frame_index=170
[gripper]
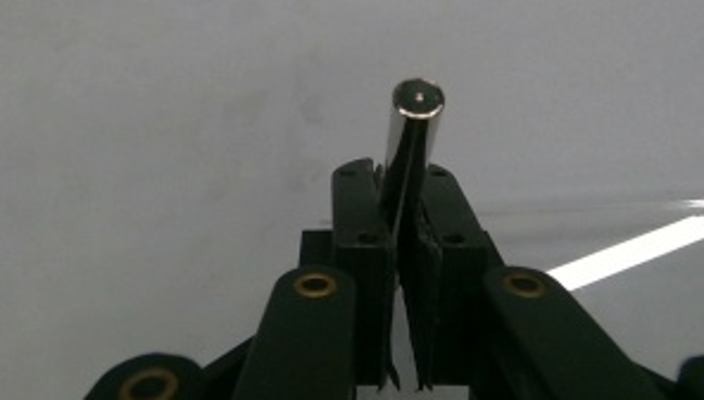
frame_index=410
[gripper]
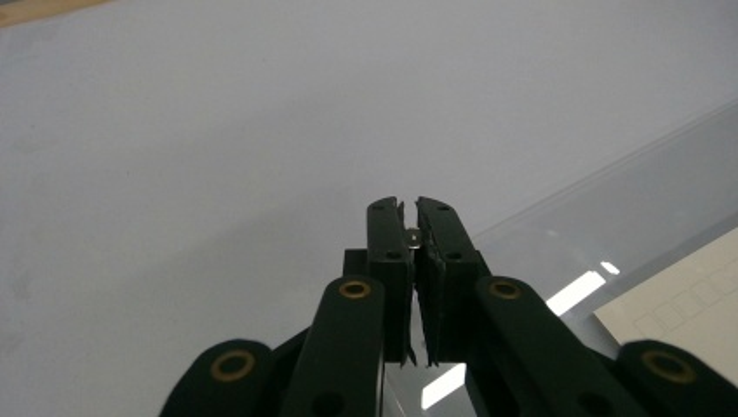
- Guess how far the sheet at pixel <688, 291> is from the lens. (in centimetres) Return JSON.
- {"estimate_cm": 15.5}
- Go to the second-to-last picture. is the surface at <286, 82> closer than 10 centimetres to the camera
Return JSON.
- {"estimate": false}
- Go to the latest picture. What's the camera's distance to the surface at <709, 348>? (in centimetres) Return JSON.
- {"estimate_cm": 14.5}
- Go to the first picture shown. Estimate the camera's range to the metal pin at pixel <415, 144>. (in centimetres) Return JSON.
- {"estimate_cm": 7.9}
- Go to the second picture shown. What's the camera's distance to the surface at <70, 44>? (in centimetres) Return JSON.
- {"estimate_cm": 20.5}
